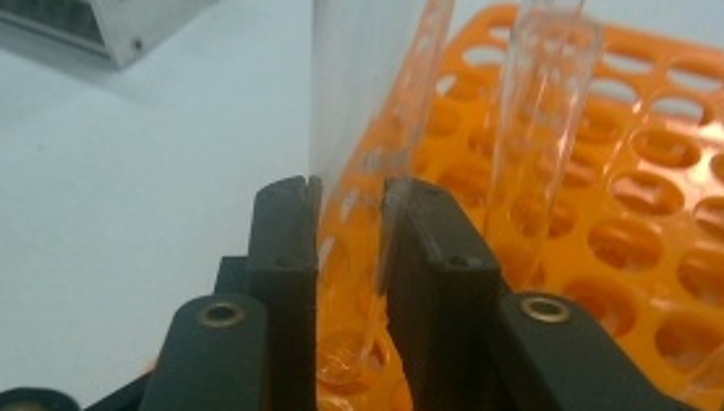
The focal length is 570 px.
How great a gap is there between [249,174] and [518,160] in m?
0.150

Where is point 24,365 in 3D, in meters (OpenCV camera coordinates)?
(-0.116, 0.055, 0.182)

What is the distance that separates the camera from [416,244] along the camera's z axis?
0.084 meters

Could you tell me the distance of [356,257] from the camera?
8.9 centimetres

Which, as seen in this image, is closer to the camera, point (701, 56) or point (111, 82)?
point (701, 56)

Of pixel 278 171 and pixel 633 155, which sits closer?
pixel 633 155

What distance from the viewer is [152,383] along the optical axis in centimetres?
5.8

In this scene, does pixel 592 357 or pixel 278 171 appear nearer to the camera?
pixel 592 357

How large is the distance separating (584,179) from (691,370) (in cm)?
6.3

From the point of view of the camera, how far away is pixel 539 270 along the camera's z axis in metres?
0.151

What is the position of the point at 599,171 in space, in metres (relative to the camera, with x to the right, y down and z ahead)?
(0.070, -0.010, 0.177)

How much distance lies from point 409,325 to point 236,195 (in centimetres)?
16.6

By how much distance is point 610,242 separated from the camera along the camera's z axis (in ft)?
0.526

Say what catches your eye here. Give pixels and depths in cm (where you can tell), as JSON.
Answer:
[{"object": "clear glass test tube", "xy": [380, 77]}, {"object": "orange plastic rack", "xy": [720, 181], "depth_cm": 17.5}]

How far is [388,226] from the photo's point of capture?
0.086m

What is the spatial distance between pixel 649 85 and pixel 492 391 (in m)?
0.166

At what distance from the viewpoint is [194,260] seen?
214mm

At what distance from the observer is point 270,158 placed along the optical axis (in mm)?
256
